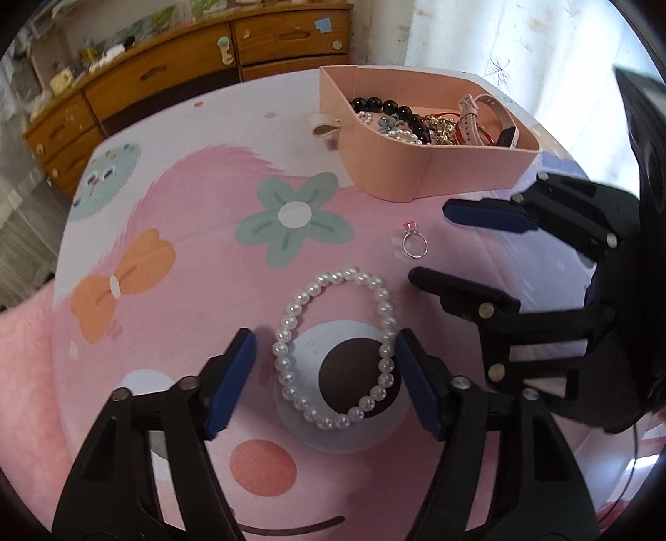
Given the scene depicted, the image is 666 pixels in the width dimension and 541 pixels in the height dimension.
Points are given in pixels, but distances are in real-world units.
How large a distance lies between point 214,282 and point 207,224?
0.044 m

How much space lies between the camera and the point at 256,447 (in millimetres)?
99

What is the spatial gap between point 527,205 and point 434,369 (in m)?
0.105

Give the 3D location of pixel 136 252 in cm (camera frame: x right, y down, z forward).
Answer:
(-13.8, -0.6, 14.8)

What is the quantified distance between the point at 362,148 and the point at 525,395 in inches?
5.95

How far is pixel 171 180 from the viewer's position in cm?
17.9

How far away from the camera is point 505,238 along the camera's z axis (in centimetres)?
15.8

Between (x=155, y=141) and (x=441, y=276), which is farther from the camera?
(x=155, y=141)

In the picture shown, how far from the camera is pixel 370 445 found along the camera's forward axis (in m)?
0.101

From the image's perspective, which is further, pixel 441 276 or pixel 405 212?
pixel 405 212

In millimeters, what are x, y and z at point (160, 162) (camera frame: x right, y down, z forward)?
(-158, -93, 192)

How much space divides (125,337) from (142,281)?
4.0cm

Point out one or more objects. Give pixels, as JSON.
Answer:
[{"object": "pearl bracelet", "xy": [335, 348]}]

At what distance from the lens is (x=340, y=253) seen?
150 millimetres

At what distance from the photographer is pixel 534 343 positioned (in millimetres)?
77

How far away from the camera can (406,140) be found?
6.84 inches

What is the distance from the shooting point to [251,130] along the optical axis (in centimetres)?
20.8

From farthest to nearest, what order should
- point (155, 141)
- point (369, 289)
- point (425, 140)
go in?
point (155, 141) → point (425, 140) → point (369, 289)
